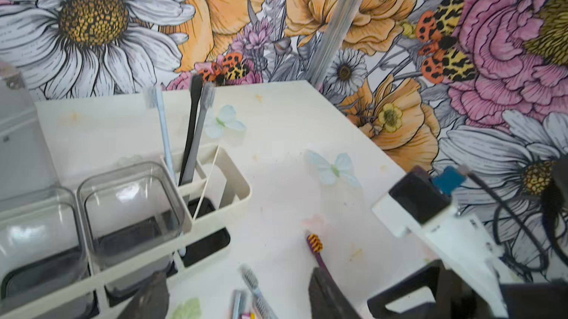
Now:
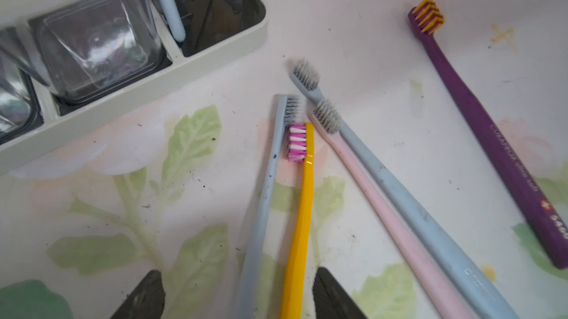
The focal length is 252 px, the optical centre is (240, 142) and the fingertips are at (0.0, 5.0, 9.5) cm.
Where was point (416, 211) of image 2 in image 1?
out of view
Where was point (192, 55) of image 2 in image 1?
[189, 266]
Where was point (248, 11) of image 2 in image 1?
[221, 237]
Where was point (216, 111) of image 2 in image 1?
[198, 301]
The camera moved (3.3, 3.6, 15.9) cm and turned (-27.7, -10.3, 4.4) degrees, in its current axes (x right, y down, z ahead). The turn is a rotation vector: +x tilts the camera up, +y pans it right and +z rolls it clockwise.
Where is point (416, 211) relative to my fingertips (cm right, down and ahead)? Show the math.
In image 1: out of view, so can't triangulate
Estimated depth ≈ 14.6 cm
Right of the camera ≈ 10.2 cm
Down from the camera ≈ 3.7 cm
From the fingertips = (right, down, depth) - fingertips = (10.2, 3.7, 14.6) - (0.0, 5.0, 9.5) = (10.2, -1.3, 5.1) cm
Between the fingers? no
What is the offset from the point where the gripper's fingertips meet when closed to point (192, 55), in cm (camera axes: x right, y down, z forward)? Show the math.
In image 1: (189, 266)
Lens distortion: small, but non-square pixels can throw off triangulation
Estimated depth ≈ 16.0 cm
Right of the camera ≈ -3.0 cm
Down from the camera ≈ -5.2 cm
From the fingertips = (right, down, depth) - fingertips = (-3.0, -5.2, 16.0) - (0.0, 5.0, 9.5) = (-3.0, -10.2, 6.5) cm
Between the fingers? no
